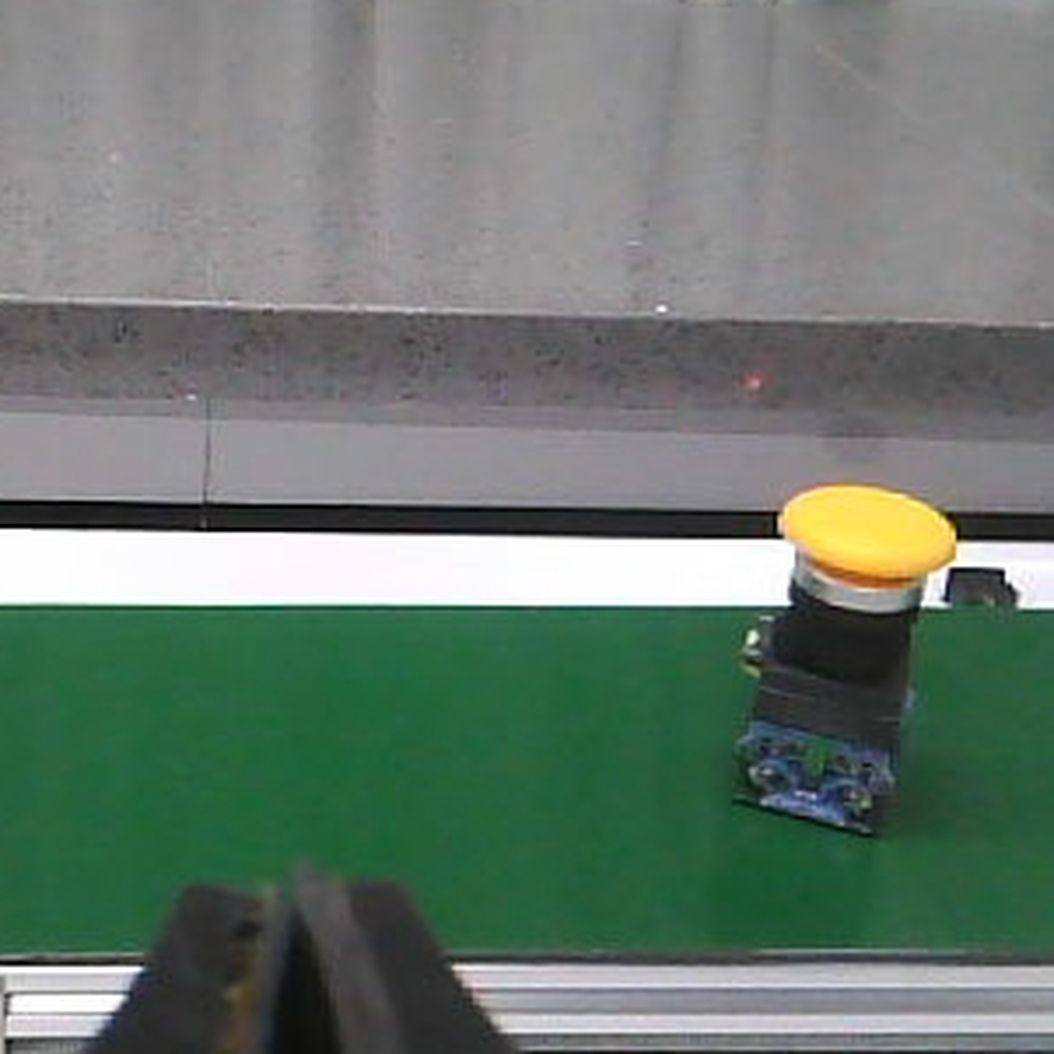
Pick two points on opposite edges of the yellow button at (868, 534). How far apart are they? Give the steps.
Physical size ≈ 3.8 cm
Opposite edges: (784, 524), (954, 545)
Size in the image = √((954 - 784)² + (545 - 524)²) = 171 px
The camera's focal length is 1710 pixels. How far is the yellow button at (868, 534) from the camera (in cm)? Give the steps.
Depth = focal length × physical size / size in the image = 1710 × 3.8 / 171 = 38.0 cm
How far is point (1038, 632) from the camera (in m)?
0.495
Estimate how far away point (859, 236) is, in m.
0.730
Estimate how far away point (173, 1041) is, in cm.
9.4
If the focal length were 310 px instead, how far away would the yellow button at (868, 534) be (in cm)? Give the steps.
Depth = focal length × physical size / size in the image = 310 × 3.8 / 171 = 6.9 cm
